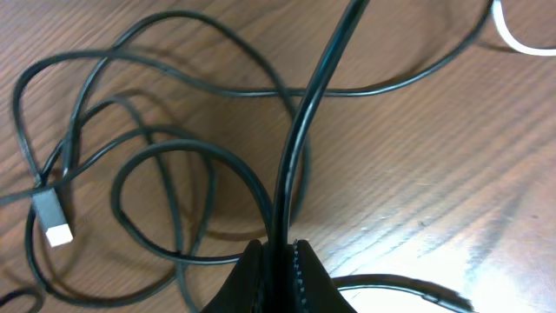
[request] Is point [488, 185] less than 3 inches away from where the picture was taken? True or false?
[reply] False.
[request] What's the camera depth reading for point [423, 277]? Tell me briefly.
[reply] Relative to the camera, point [423, 277] sits at a depth of 6.5 inches.
[request] From where this photo was taken, how far away is point [109, 93]? Tell me briefly.
[reply] Point [109, 93] has a depth from the camera of 8.0 inches.
[request] how far away is point [109, 93] from point [423, 277]
Tell me briefly.
[reply] Measured point to point, point [423, 277] and point [109, 93] are 9.5 inches apart.
[request] Can you tell how far point [349, 229] is from the camera? Tell me briefly.
[reply] Point [349, 229] has a depth from the camera of 6.8 inches.
[request] How far from point [488, 185] is point [539, 83]? Tell me briefly.
[reply] The distance from point [539, 83] to point [488, 185] is 2.7 inches.
[request] distance camera point [96, 133]
Tell me briefly.
[reply] Along the camera's viewing axis, point [96, 133] is 8.0 inches out.
